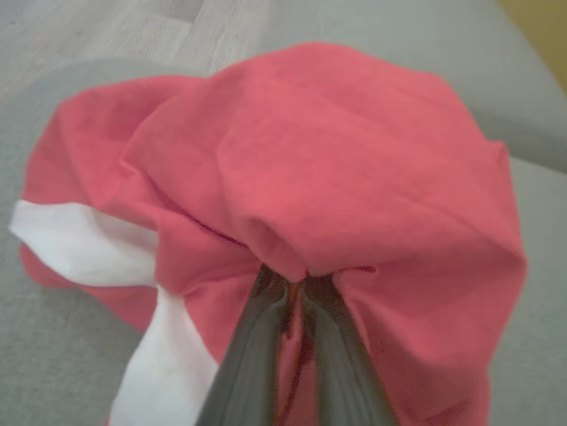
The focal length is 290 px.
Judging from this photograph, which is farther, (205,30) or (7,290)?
(205,30)

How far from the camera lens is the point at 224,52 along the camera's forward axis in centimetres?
97.8

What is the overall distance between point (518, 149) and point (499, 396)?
1.513 ft

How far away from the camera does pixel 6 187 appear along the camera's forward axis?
0.574 ft

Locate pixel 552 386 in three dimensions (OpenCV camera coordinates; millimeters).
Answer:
(179, 115, 172)

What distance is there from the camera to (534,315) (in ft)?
0.66

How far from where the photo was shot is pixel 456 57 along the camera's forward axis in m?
0.51

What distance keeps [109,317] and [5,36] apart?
1029 mm

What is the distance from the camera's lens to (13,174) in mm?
180

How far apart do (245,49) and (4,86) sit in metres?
0.68

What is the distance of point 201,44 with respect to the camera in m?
0.97

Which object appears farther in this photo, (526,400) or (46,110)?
(46,110)

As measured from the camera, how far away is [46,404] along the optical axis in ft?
0.39

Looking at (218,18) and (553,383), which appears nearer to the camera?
(553,383)

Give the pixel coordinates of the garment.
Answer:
[328,164]

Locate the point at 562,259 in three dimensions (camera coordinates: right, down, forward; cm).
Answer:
(25.9, 4.3, 24.9)

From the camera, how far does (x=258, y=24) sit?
1120mm

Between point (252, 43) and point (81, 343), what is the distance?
1.14 meters
